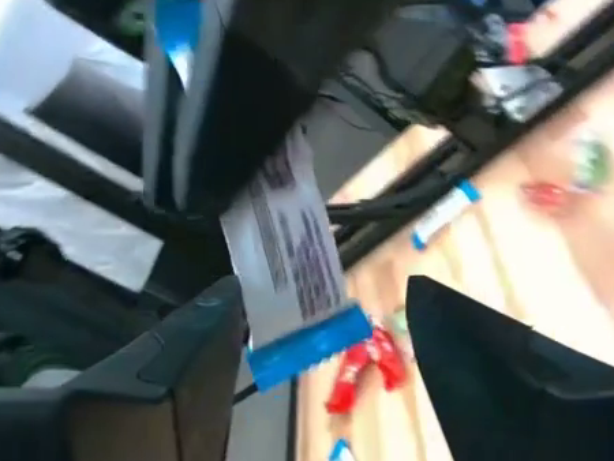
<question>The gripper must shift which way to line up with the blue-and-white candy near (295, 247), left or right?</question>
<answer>left</answer>
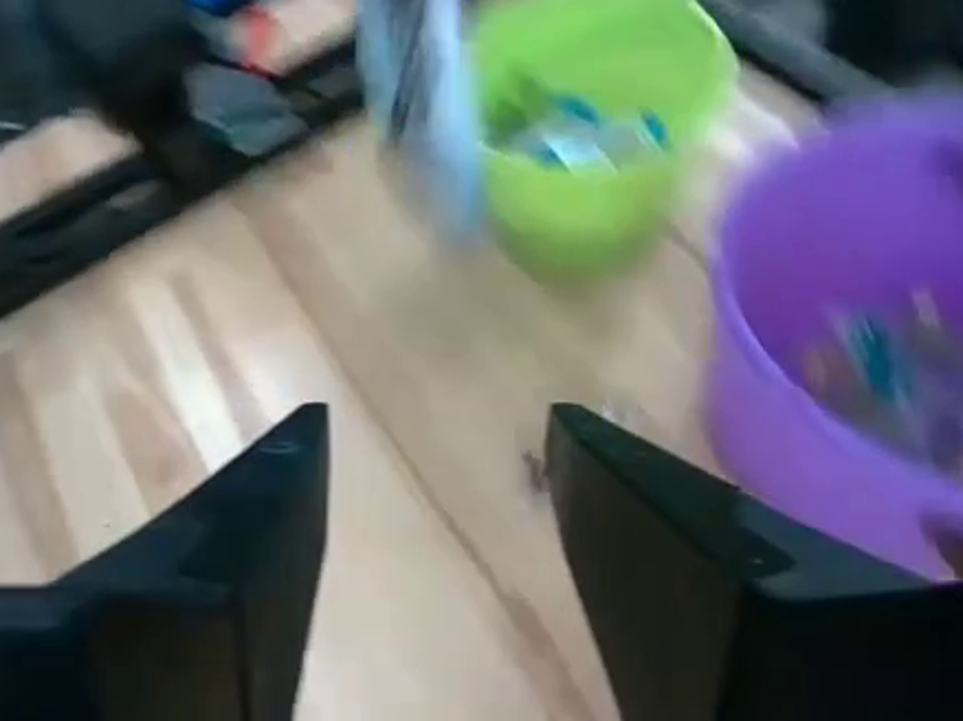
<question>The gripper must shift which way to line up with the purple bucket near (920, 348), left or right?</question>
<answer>right</answer>
